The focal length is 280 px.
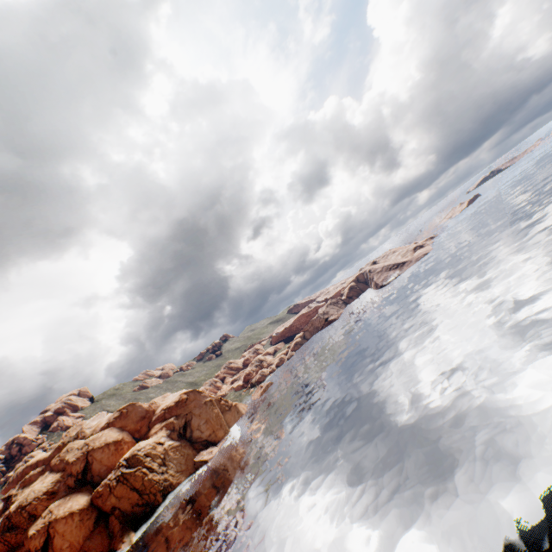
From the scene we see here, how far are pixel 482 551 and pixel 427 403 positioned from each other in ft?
60.9

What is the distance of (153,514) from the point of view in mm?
70375

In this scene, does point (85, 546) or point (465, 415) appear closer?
point (465, 415)

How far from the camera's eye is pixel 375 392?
159ft

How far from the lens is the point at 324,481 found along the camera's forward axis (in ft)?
121

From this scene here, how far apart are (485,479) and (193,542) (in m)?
47.5

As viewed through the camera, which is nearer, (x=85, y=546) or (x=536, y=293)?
(x=536, y=293)

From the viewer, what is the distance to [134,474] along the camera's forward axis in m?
75.1

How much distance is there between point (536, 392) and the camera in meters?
27.1

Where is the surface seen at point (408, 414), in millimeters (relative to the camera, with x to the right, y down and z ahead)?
(17883, 18699, 37281)

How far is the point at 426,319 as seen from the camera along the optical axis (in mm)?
61500

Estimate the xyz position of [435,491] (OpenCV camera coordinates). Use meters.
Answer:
(14.60, 19.75, 25.33)

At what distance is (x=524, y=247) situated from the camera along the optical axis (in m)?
59.1

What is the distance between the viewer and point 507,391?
2958 centimetres

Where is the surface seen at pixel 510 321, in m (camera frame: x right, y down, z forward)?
(33.96, 6.57, 40.03)

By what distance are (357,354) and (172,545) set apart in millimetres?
53697

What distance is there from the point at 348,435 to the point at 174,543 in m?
39.0

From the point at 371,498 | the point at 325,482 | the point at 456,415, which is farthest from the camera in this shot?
the point at 325,482

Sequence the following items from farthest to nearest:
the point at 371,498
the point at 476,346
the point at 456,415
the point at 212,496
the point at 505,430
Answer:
the point at 212,496 → the point at 476,346 → the point at 456,415 → the point at 371,498 → the point at 505,430

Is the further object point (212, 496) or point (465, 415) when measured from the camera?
point (212, 496)

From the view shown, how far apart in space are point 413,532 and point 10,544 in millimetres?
104349

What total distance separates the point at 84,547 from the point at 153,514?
16.5 m

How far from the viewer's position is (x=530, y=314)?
38344mm
